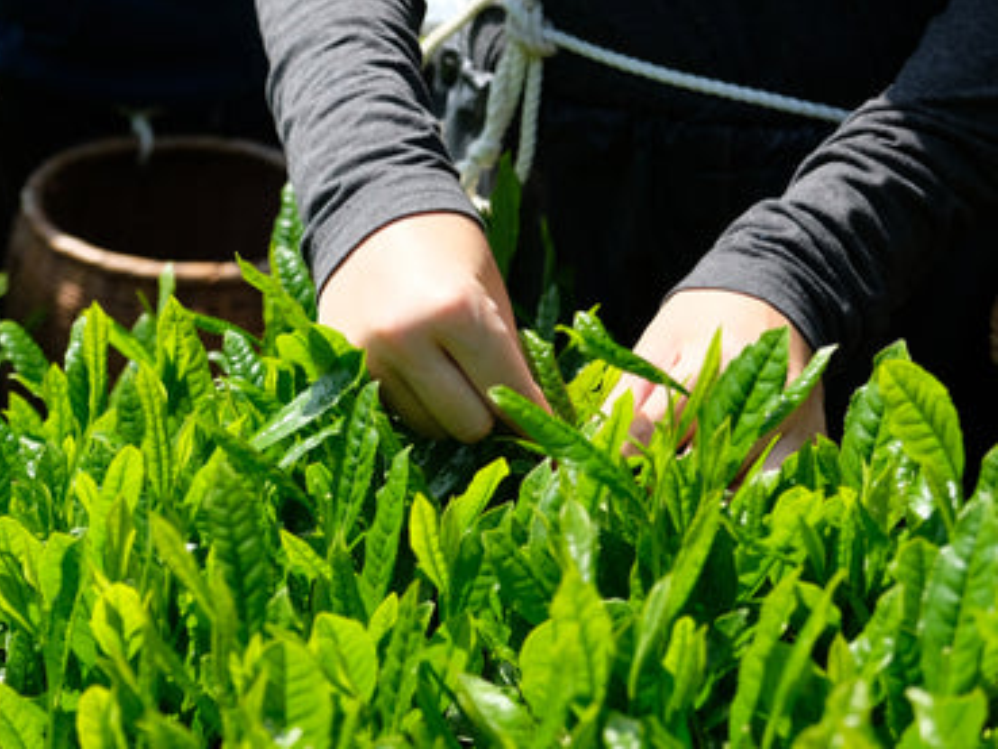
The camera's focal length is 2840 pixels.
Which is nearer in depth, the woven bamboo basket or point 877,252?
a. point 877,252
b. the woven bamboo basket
a. point 877,252
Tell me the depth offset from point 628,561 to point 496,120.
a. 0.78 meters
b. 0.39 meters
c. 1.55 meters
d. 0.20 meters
b. 0.39 meters
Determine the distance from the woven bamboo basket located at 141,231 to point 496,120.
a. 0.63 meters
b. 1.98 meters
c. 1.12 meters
a. 0.63 meters
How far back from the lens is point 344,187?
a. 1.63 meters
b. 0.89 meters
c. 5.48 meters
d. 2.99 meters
a. 1.63 meters
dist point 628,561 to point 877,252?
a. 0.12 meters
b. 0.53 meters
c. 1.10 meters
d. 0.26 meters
d. 0.26 meters
